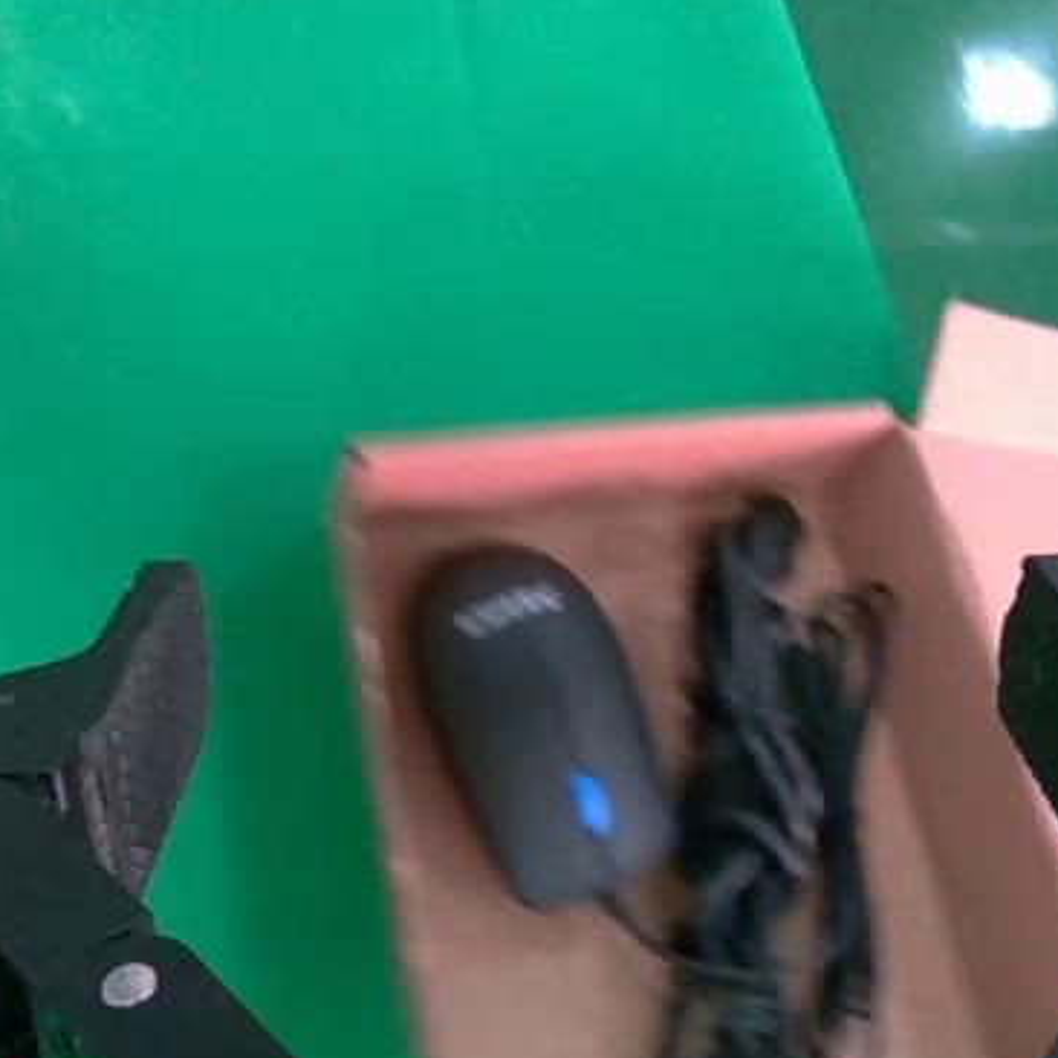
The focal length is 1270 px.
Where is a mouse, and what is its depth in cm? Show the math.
Position in the image: (542, 729)
Edge pixels: (467, 552), (616, 900)
Apparent size = √((616 - 467)² + (900 - 552)²) = 379 px
Physical size ≈ 9.9 cm
Distance from the camera = focal length × physical size / apparent size = 1270 × 9.9 / 379 = 33.2 cm
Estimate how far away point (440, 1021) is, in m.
0.318
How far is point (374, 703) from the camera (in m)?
0.346
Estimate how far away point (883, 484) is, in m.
0.387
